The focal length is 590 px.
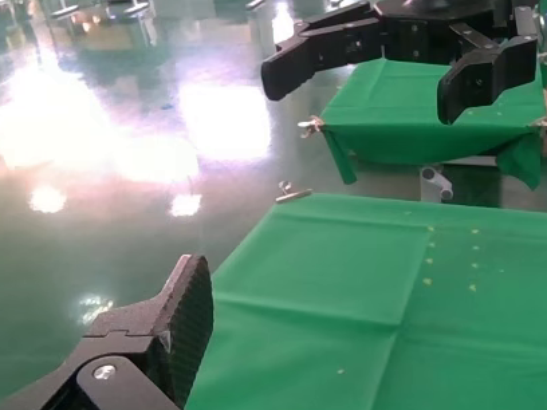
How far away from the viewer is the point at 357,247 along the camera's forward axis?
3.246 feet

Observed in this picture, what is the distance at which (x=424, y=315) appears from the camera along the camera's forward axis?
32.41 inches

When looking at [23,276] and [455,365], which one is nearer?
[455,365]

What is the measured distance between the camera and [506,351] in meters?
0.75

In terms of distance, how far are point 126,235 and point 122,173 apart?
0.55 m

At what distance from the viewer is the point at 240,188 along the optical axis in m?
2.66

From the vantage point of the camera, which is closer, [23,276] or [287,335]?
[287,335]

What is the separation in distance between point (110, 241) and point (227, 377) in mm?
1698

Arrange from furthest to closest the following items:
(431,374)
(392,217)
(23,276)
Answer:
(23,276), (392,217), (431,374)

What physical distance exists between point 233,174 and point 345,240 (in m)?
1.79

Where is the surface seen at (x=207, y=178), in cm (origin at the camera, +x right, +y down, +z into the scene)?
(-29.0, -11.5, 275.4)

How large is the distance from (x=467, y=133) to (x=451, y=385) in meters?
0.89

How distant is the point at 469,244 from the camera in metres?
0.97

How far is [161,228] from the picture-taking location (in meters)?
2.42

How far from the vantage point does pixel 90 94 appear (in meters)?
3.86

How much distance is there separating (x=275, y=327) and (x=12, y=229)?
6.417 feet

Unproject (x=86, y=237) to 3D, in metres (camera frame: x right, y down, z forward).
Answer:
(-0.715, 0.133, 2.399)

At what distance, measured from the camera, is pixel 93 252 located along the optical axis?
7.572 ft

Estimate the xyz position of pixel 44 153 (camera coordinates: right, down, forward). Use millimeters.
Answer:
(-1123, -251, 3130)

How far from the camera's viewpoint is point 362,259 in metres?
0.96

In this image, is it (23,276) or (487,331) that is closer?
(487,331)

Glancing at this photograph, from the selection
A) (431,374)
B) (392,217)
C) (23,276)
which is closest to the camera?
(431,374)

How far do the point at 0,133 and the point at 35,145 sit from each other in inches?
12.14
